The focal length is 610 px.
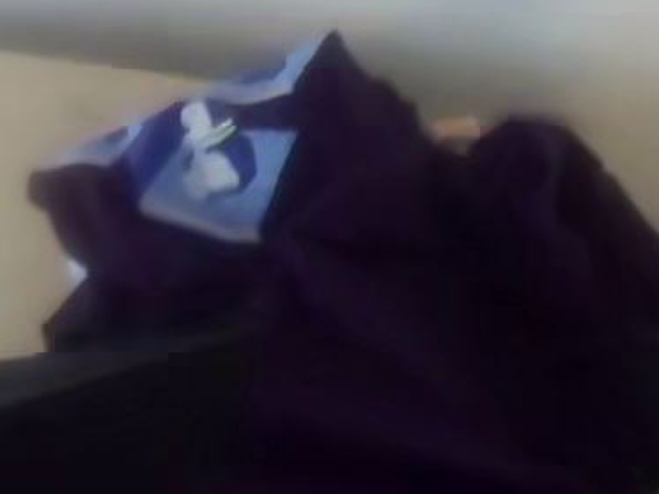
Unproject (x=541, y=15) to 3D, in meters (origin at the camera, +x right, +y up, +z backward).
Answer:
(0.181, 0.204, -0.483)

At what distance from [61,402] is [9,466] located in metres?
0.01

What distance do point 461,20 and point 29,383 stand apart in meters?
0.52

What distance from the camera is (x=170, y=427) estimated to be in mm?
83

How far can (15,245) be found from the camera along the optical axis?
0.918 ft

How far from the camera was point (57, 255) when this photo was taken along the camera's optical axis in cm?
27.9

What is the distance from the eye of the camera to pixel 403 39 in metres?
0.53

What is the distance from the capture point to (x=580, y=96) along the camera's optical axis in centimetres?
55.3

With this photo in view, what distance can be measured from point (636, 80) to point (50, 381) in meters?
0.59

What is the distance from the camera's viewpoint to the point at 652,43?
48.2 cm

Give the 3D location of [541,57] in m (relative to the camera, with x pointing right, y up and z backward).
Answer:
(0.194, 0.177, -0.523)

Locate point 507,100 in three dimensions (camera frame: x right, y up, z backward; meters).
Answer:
(0.175, 0.146, -0.574)

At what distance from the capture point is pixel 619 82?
52.9 centimetres

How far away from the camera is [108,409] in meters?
0.07

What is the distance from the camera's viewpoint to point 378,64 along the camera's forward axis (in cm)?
55.9
